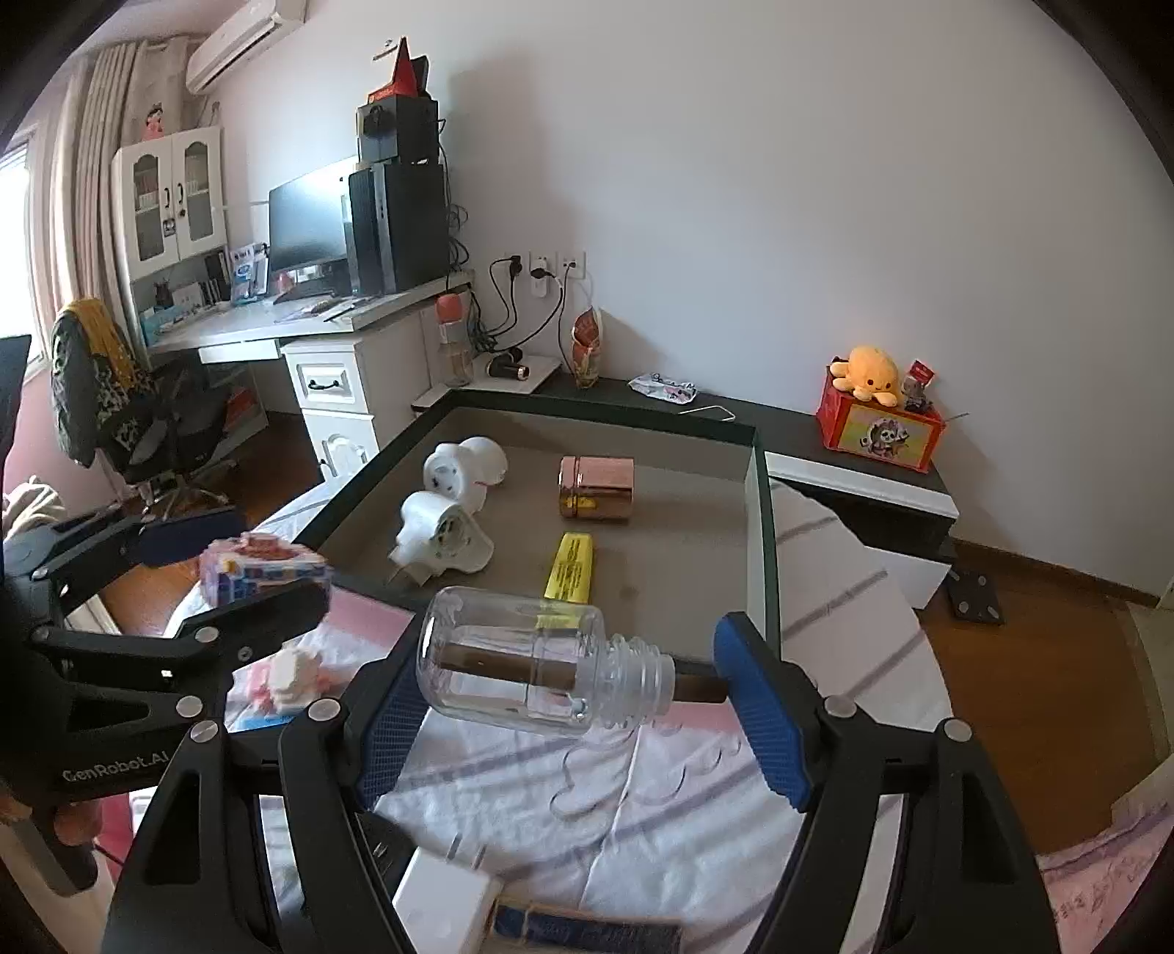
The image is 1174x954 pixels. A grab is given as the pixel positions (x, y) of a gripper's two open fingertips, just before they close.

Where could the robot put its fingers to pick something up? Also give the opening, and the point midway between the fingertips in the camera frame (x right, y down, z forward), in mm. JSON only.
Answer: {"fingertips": [[546, 495], [645, 517]], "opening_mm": 76, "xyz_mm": [11, 2, 326]}

